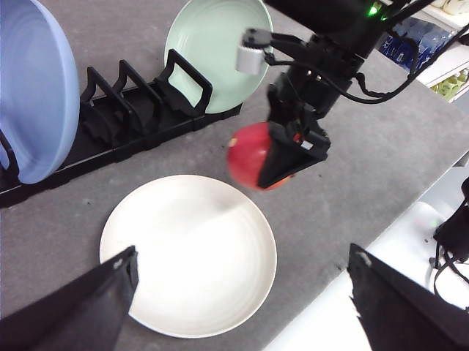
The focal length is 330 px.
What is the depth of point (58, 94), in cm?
35.8
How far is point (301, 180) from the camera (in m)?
0.539
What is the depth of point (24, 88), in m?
0.402
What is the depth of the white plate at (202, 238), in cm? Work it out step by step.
True size ≈ 20.2 cm
Opposite edges: (151, 182), (231, 328)
Size in pixels = √((231 - 151)² + (328 - 182)²) = 166 px
Distance = focal length · true size / size in pixels = 330 · 20.2 / 166 = 40.2 cm
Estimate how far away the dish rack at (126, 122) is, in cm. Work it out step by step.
True size ≈ 13.0 cm
Opposite edges: (87, 73), (122, 159)
Size in pixels = √((122 - 87)² + (159 - 73)²) = 93 px
Distance = focal length · true size / size in pixels = 330 · 13.0 / 93 = 46.1 cm
